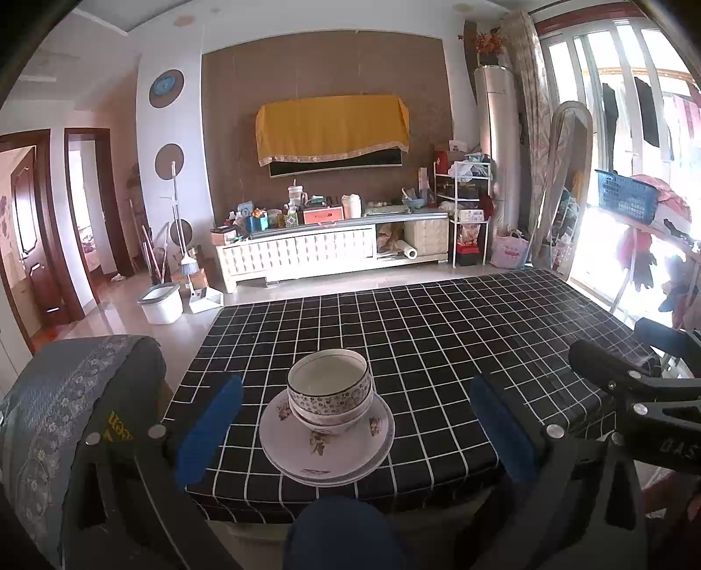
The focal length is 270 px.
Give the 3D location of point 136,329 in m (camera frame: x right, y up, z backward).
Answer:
(-1.562, -0.259, -1.464)

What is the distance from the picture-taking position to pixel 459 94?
5.680ft

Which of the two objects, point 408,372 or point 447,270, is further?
point 447,270

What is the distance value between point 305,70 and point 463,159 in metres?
1.441

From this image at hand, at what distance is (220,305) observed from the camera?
5.542 ft

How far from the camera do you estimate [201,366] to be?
508 millimetres

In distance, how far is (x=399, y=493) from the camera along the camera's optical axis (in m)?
0.268

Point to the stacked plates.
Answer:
(327,443)

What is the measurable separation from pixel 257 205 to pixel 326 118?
875mm

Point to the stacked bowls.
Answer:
(330,393)

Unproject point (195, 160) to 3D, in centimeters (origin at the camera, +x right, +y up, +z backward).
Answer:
(-126.7, 106.5, -169.8)

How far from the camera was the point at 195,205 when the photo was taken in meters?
1.851

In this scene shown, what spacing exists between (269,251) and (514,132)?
211.0 centimetres

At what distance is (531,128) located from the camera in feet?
4.853

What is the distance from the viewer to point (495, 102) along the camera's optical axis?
4.874 ft

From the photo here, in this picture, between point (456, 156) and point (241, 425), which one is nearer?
point (241, 425)

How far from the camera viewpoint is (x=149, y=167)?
1.602m

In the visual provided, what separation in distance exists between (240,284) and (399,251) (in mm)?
1281
